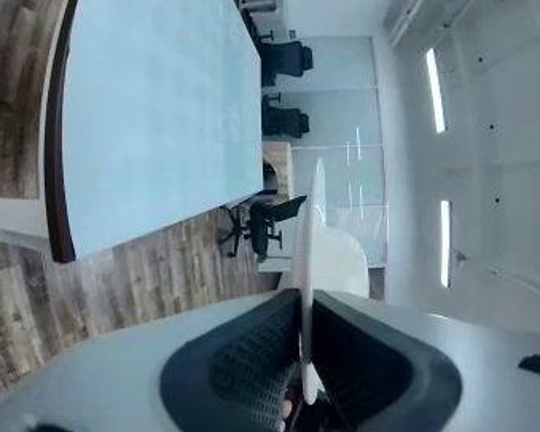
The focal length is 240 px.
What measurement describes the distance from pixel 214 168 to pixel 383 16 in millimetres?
4931

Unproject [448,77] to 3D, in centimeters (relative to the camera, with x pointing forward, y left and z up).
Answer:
(300.2, -305.7, 230.7)

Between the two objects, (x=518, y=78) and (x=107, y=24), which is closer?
(x=107, y=24)

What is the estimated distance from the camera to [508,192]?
93.25 inches

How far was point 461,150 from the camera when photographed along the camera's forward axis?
10.333 ft

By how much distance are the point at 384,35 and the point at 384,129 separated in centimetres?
199.5

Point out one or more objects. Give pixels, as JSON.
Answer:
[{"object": "plate", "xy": [309, 254]}]

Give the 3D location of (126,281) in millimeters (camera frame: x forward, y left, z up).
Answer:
(1273, 795, -380)

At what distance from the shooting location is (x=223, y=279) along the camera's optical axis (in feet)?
9.055

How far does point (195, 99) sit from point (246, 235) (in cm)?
243.6

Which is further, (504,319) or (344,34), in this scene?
(344,34)

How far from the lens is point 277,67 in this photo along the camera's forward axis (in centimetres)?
294.1

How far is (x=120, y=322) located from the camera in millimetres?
1190

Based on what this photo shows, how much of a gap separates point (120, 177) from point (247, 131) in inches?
31.30

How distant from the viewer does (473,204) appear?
306.5 centimetres

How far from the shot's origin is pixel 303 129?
379.8cm

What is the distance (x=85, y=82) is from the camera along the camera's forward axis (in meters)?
0.242
